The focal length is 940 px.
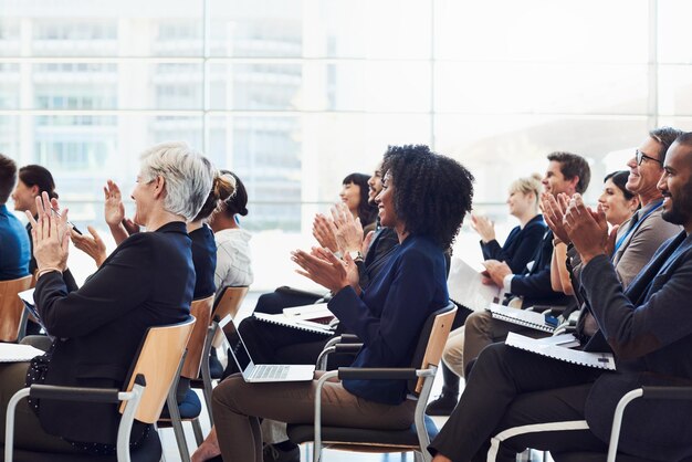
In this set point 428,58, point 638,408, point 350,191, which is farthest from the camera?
point 428,58

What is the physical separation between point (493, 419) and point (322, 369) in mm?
1147

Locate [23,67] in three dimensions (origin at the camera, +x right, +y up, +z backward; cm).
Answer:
(-377, 191, -1101)

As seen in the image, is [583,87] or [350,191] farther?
[583,87]

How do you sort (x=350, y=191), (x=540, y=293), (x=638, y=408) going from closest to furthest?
(x=638, y=408) → (x=540, y=293) → (x=350, y=191)

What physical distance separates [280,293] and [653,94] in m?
7.18

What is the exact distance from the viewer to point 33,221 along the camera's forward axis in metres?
2.60

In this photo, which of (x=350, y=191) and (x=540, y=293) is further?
(x=350, y=191)

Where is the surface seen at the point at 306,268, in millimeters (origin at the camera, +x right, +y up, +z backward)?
(-117, -110, -2791)

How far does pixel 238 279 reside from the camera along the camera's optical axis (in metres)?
4.14

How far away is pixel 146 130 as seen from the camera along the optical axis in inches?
439

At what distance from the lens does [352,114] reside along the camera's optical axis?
1034 centimetres

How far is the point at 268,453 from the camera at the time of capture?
365cm

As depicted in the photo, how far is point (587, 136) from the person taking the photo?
11062 millimetres

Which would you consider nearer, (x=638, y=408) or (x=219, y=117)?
(x=638, y=408)

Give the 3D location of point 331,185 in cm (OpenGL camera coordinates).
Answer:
(-18, 55, -1120)

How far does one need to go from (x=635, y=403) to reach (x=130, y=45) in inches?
371

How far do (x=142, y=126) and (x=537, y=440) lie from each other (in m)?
9.45

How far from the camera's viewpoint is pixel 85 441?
2363mm

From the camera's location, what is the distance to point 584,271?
2367mm

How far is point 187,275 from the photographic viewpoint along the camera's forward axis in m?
2.56

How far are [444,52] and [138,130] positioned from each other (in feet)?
12.3

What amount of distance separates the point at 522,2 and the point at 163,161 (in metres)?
8.78
